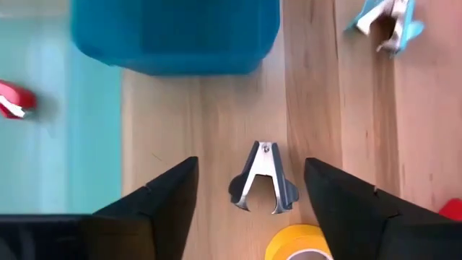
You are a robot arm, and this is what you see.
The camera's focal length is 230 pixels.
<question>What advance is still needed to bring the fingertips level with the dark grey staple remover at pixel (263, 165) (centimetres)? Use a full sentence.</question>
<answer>Counting only the direction the gripper points, the dark grey staple remover at pixel (263, 165) is ahead of the jaw tips by 6.4 centimetres.</answer>
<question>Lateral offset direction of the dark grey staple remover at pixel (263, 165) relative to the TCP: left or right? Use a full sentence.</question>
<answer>Aligning the TCP with the dark grey staple remover at pixel (263, 165) requires a shift to the right.</answer>
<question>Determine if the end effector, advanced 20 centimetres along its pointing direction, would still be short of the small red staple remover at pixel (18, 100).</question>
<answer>No.</answer>
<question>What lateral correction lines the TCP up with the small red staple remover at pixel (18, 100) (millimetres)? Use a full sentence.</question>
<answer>The left/right gap between the gripper fingers and the small red staple remover at pixel (18, 100) measures 196 millimetres left.</answer>
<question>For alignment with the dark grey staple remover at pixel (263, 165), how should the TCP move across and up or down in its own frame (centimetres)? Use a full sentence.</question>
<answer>The sideways and vertical offset from the gripper's axis to the dark grey staple remover at pixel (263, 165) is 1.4 centimetres right and 3.0 centimetres down.</answer>
